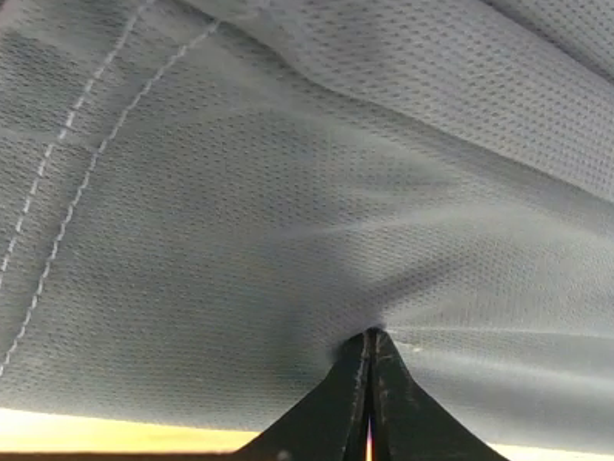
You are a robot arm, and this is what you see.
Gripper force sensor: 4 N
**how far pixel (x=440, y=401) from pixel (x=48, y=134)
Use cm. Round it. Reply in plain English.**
Approximately 12 cm.

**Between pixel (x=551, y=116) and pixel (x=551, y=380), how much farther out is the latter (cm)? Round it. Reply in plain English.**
Roughly 7 cm.

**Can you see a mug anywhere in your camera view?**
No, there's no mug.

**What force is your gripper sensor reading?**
4 N

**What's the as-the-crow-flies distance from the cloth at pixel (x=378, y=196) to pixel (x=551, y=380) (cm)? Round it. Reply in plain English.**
It's about 10 cm.

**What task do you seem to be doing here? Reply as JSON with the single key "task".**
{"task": "handling a piece of grey fabric, perhaps to grasp or fold it"}

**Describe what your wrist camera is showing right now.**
A close-up of grey, mesh-textured fabric with two lines of pale stitching on the left, a dark gripper tip at the bottom and a strip of bright yellowish surface along the lower edge.

